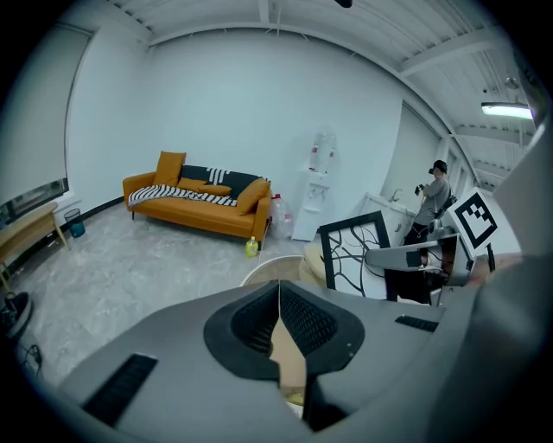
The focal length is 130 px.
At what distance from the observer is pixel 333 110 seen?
1.32 meters

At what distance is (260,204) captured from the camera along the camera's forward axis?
3.586ft

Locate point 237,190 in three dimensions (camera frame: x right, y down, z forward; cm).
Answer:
(-51.5, -34.3, 157.9)

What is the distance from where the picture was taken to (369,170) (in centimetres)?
164.0

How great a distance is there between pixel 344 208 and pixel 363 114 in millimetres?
1389

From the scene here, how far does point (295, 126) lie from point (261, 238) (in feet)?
4.55

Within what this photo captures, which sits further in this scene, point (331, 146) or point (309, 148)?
point (309, 148)

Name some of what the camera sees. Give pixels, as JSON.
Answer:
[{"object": "person", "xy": [435, 185]}]

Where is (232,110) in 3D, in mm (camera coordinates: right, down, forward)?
(-566, -1345, 1310)

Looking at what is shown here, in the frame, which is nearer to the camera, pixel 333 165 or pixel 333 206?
pixel 333 165

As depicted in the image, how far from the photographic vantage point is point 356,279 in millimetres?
175

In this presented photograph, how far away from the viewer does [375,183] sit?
1724mm

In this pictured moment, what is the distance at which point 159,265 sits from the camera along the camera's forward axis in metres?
0.82

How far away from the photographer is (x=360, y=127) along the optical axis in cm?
140.1

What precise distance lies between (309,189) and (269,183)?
54.3 centimetres

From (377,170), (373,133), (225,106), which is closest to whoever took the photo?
(225,106)

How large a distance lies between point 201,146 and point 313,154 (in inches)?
56.83

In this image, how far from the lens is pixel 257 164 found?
160.8cm
